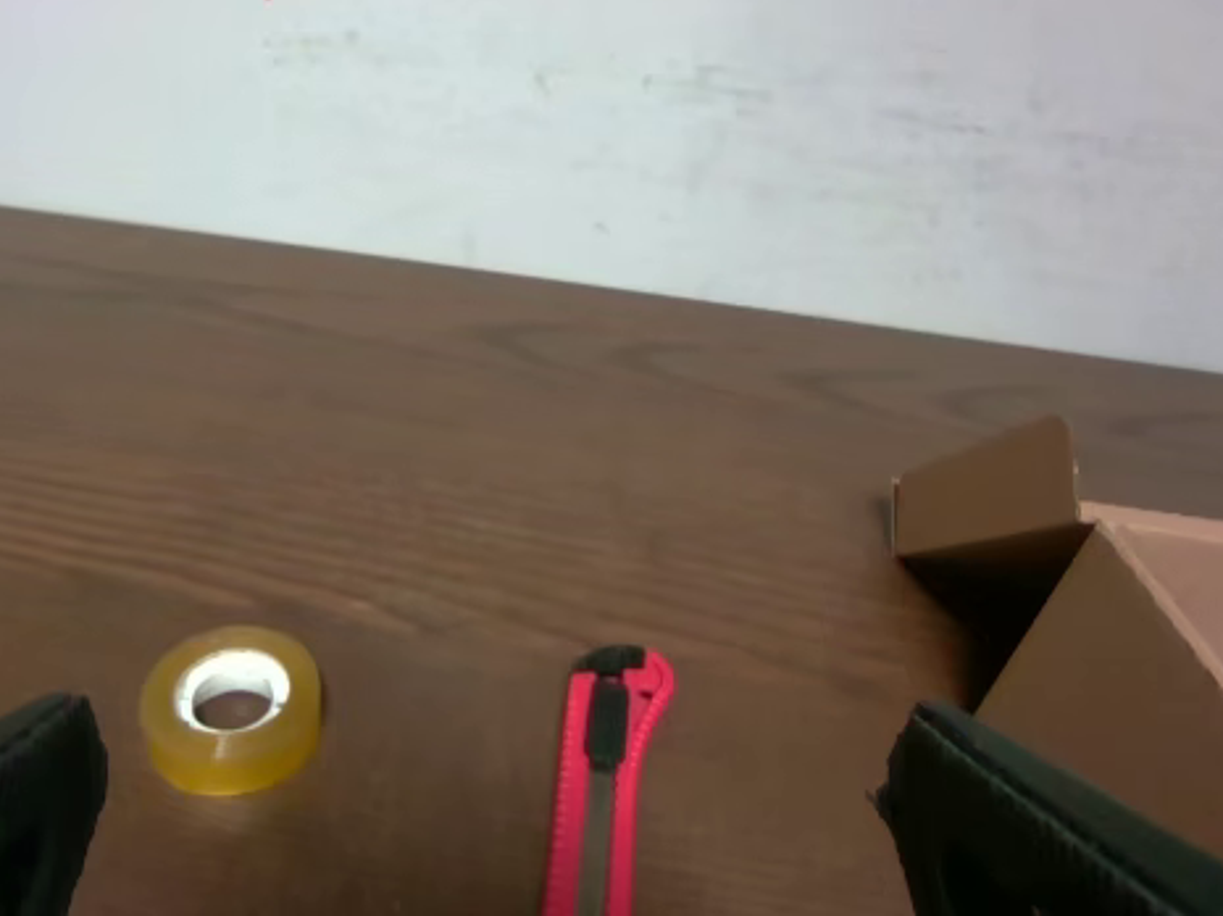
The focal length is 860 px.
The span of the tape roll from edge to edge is 56 millimetres.
